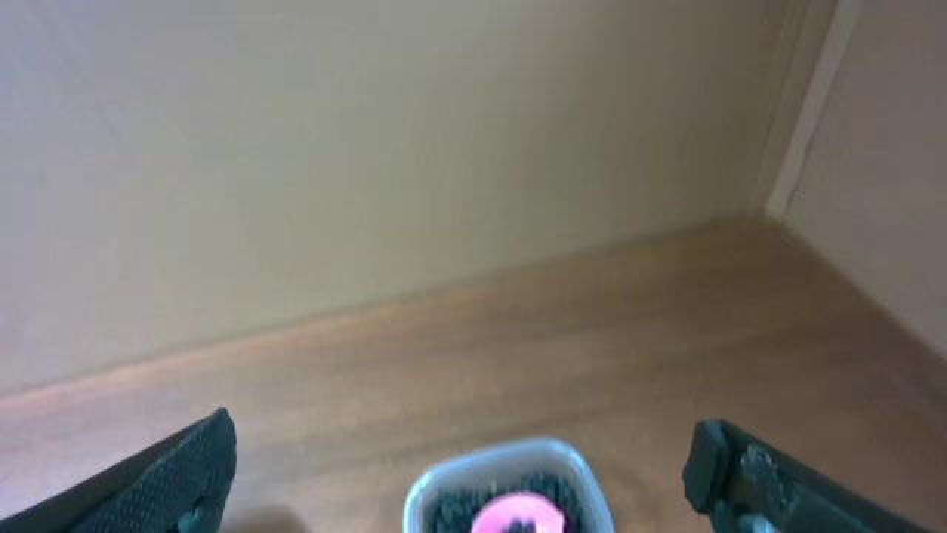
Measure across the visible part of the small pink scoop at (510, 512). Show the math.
Actual size ~ 6.6 cm
Edge pixels: (480, 512), (558, 512)
Apparent size = 558 - 480 = 78 px
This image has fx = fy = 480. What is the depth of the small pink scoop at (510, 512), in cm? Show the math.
Depth = focal length * actual size / apparent size = 480 * 6.6 / 78 = 40.6 cm
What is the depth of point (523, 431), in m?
0.506
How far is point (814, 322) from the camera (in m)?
0.554
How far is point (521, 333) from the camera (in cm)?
60.4
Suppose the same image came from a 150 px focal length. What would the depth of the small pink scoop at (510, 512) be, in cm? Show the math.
Depth = focal length * actual size / apparent size = 150 * 6.6 / 78 = 12.7 cm
